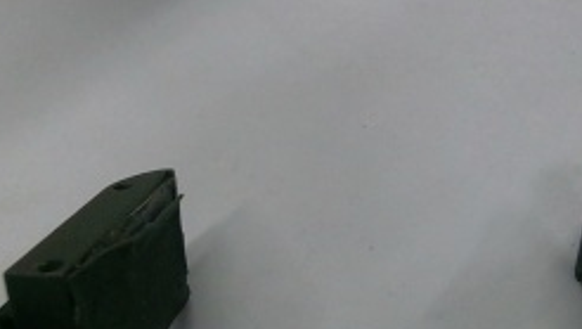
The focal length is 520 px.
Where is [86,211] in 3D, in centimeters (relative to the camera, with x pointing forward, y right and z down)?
(8.0, -3.0, 0.7)

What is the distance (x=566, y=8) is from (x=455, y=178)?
2.42 inches

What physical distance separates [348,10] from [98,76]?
0.218ft

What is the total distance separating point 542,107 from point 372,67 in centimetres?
4.2

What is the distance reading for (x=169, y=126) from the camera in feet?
0.41

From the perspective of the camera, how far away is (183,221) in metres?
0.11

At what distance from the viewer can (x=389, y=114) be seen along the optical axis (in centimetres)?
12.0

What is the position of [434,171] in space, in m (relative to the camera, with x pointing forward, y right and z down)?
(0.111, 0.032, 0.002)

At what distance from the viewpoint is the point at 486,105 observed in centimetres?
11.8

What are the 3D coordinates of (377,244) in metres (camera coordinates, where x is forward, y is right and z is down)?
(0.104, 0.018, 0.017)

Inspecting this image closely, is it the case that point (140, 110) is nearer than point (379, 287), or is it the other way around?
point (379, 287)

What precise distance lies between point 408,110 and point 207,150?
0.05m

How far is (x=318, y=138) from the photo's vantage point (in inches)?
4.69

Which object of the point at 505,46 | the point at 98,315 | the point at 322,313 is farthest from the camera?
the point at 505,46

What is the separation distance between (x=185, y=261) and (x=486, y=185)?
6.4cm

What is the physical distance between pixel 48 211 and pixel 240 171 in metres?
0.04

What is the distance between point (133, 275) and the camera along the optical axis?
77 mm

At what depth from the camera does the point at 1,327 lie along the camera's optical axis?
65 millimetres

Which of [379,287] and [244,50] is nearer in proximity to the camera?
[379,287]

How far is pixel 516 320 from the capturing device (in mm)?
92

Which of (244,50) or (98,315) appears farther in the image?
(244,50)

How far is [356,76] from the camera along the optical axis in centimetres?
12.7

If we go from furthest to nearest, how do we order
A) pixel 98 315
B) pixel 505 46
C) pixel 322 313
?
pixel 505 46
pixel 322 313
pixel 98 315
